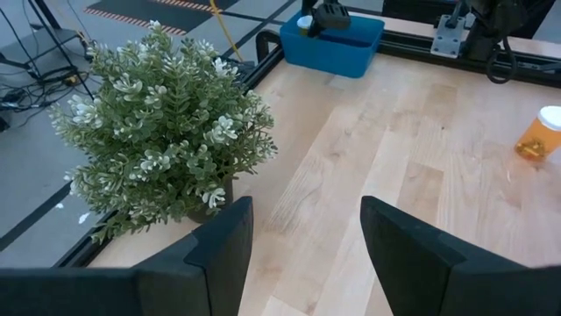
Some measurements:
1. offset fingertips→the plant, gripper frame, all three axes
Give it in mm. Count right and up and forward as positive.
-101, 0, 121
